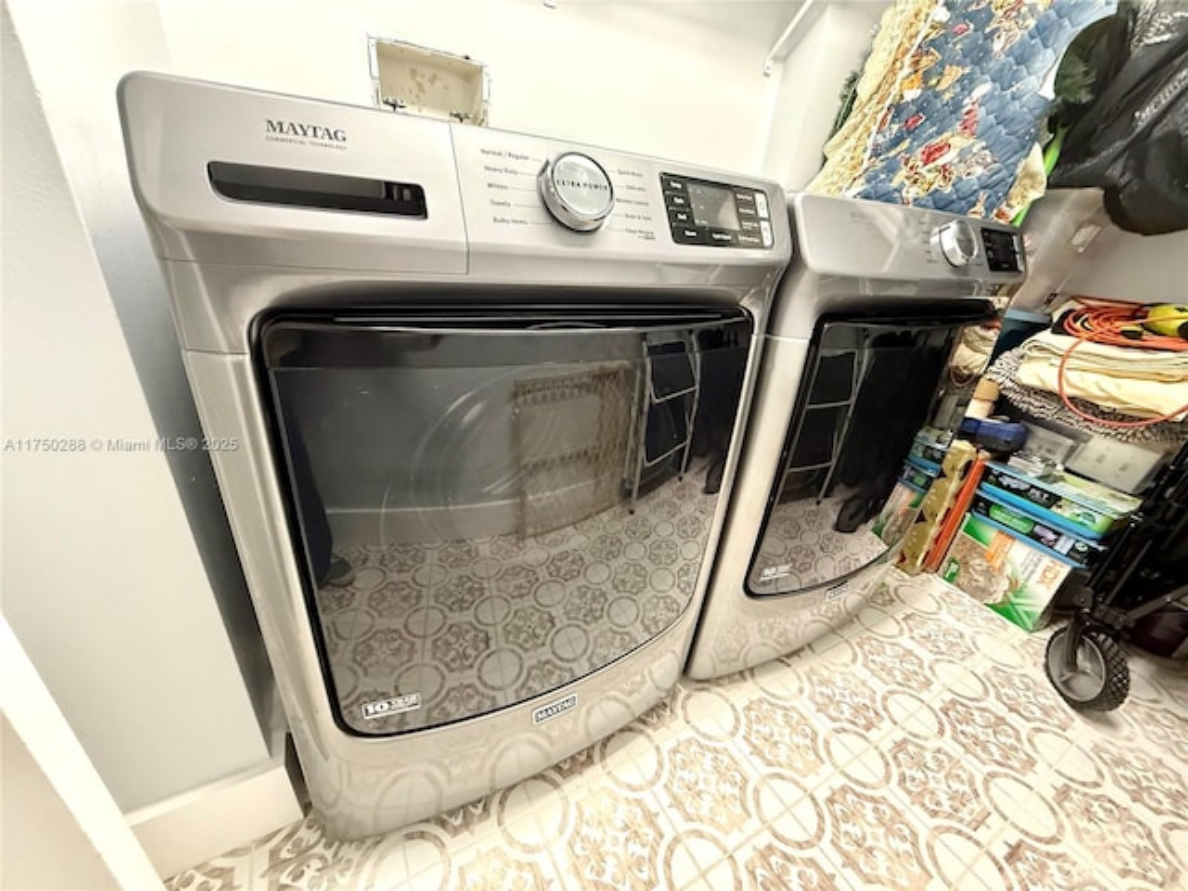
So how far away from us is the maytag washer at pixel [453, 420] in this picture?
54.7cm
Straight-line distance, the maytag washer at pixel [453, 420] to pixel [416, 219]?
20.1cm
Check: pixel [416, 219] nearer than 30cm to camera? Return a boolean.
false
If you measured from the camera, would pixel [303, 591] or pixel [242, 262] be closer?
pixel [242, 262]
What's the depth to pixel [481, 539]?
62.9cm
I'm wondering how far pixel [242, 262] is from pixel [481, 539].
37.8cm
